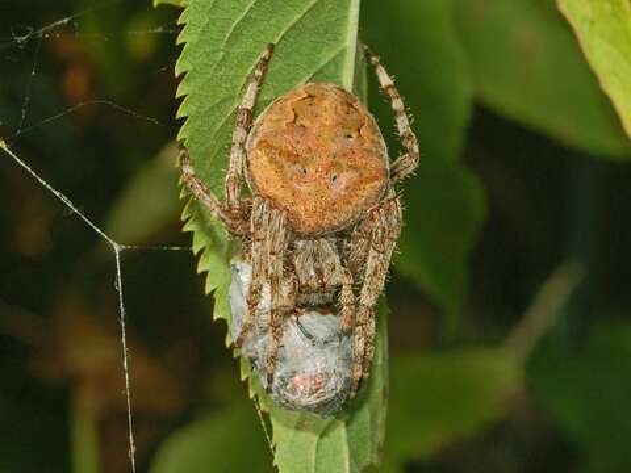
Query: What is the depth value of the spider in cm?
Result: 11.5 cm
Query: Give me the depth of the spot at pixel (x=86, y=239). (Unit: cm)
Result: 16.6 cm
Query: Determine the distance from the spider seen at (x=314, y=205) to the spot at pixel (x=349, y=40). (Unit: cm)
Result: 1.2 cm
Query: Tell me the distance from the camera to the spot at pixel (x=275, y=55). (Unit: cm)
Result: 11.4 cm
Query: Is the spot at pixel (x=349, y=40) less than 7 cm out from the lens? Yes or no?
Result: no
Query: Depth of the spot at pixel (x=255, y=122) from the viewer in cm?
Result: 11.4 cm
